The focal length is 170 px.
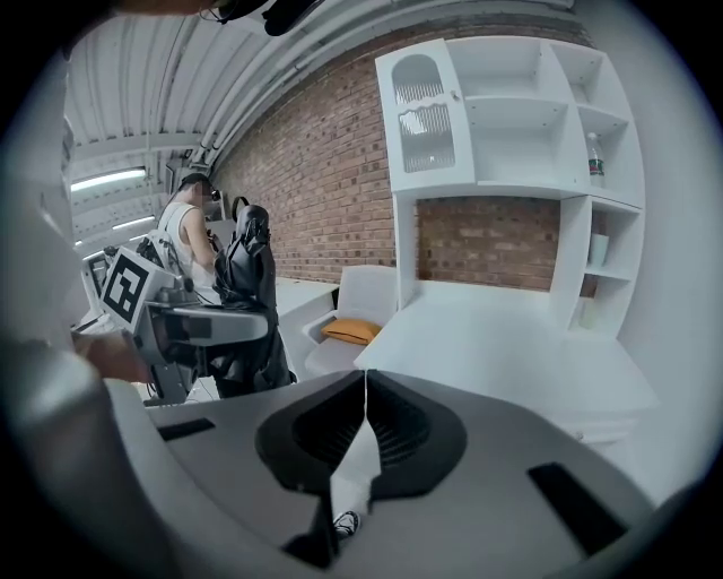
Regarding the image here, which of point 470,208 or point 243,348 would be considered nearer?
point 243,348

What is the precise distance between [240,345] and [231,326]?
21 mm

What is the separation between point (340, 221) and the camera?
1144 millimetres

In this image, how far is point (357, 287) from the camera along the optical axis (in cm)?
113.8

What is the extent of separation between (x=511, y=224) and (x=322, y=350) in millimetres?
1247

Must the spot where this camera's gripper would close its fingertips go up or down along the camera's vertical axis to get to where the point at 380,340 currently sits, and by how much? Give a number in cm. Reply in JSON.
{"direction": "down", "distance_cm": 12.9}

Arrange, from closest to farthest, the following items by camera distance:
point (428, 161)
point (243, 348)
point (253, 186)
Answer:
1. point (243, 348)
2. point (428, 161)
3. point (253, 186)

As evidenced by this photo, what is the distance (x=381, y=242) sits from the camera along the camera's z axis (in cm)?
104.0

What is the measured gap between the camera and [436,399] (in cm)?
6.7

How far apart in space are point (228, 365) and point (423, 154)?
735mm

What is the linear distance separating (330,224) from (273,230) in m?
0.799

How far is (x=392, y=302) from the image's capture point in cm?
101.1

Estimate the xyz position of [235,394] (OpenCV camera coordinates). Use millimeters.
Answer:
(-129, 106, 134)

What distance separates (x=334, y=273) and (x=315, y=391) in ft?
4.203

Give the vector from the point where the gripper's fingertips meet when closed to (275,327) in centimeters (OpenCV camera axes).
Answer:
(-8.8, -1.1, 6.3)

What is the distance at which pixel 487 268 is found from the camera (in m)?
0.771

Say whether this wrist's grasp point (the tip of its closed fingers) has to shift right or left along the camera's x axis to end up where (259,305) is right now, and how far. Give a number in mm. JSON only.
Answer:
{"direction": "left", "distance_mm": 97}

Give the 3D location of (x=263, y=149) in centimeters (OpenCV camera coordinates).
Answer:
(-103.3, -142.3, 134.5)

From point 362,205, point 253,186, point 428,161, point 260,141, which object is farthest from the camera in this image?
point 253,186

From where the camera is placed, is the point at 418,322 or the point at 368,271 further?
the point at 368,271

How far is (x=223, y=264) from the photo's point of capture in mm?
159

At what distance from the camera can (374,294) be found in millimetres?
1078

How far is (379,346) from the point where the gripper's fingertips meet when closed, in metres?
0.475

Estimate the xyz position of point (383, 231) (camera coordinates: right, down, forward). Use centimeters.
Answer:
(11.5, -34.3, 100.8)

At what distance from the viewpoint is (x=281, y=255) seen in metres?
1.651

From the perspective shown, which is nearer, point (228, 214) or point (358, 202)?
point (358, 202)

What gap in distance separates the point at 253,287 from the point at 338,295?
114.2cm
